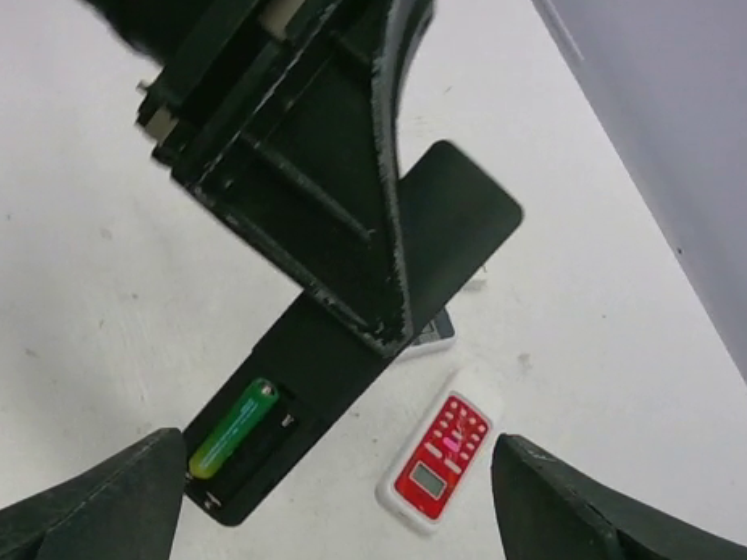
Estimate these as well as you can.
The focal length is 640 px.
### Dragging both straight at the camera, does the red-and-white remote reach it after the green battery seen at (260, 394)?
Yes.

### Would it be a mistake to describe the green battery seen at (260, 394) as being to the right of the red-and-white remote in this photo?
Yes.

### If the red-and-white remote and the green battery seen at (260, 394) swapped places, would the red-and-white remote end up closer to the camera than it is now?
Yes.

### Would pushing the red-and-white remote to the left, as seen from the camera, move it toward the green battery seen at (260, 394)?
Yes.

